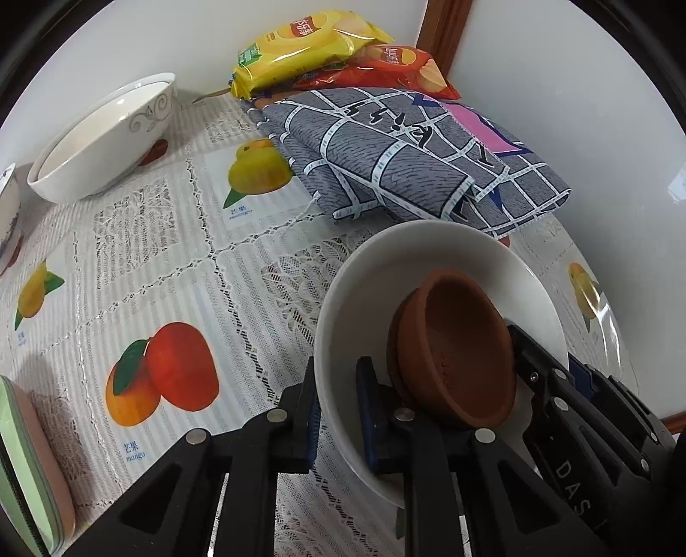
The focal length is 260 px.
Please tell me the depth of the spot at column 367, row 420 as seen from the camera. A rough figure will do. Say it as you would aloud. three inches
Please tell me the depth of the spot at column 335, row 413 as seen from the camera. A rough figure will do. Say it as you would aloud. three inches
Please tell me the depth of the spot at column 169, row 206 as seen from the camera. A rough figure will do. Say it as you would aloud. six inches
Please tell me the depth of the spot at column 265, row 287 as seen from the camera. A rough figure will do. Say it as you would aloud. six inches
